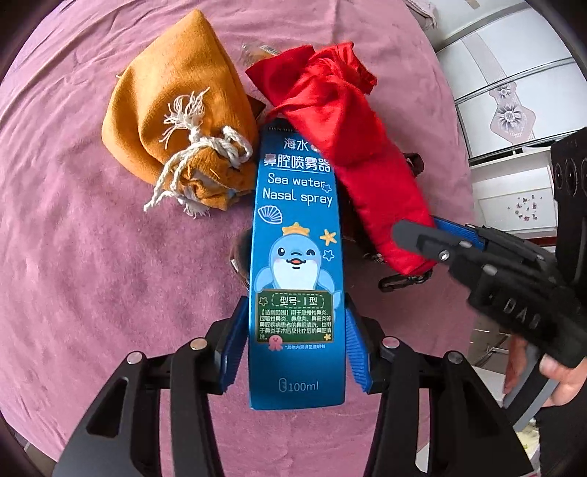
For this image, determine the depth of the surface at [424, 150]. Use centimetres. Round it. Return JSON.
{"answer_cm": 26}
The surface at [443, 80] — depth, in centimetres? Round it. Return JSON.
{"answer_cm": 34}
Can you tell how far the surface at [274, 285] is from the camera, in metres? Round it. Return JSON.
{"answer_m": 0.10}
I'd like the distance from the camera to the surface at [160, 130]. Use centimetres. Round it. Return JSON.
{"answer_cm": 10}
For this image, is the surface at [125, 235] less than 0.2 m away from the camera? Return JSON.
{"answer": true}
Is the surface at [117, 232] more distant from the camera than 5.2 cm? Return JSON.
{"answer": true}
